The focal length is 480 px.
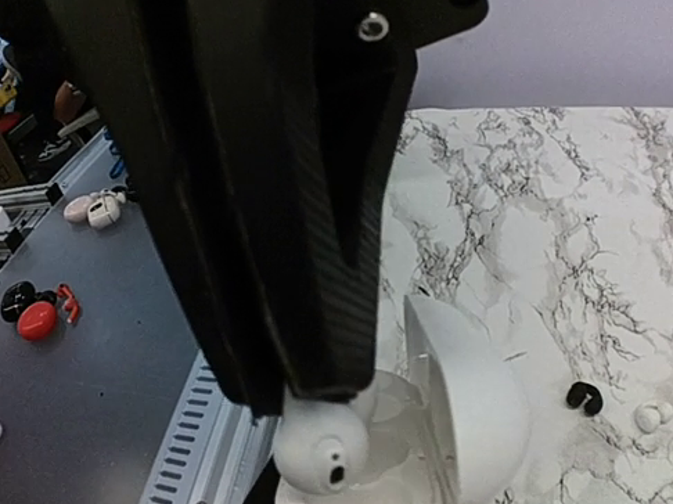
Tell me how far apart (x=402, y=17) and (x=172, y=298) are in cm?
41.1

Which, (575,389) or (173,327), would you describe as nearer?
(575,389)

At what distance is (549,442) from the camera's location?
0.274 meters

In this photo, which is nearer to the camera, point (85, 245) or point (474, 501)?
point (474, 501)

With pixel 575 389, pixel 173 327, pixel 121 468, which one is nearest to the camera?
pixel 575 389

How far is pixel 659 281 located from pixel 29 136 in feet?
11.914

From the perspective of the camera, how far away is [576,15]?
56.1 cm

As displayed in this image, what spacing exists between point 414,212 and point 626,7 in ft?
1.500

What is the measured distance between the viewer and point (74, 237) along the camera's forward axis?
566 mm

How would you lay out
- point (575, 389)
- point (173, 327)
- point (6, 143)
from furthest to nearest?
point (6, 143), point (173, 327), point (575, 389)

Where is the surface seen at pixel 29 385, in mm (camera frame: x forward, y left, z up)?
(389, 298, -133)

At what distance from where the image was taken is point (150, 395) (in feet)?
1.197

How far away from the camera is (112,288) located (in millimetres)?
473

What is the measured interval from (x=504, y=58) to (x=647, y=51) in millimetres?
228

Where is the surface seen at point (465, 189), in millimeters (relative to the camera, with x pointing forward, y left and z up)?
(491, -137, 66)

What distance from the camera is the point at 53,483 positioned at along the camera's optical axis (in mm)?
308

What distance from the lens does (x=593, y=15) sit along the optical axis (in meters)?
0.554

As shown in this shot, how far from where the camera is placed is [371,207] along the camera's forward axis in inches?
2.85

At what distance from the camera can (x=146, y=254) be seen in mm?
510

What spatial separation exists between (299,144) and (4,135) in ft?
9.807

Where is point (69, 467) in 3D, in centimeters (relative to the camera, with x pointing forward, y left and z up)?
(31.8, 21.4, -17.5)

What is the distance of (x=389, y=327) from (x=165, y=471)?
20.5 cm
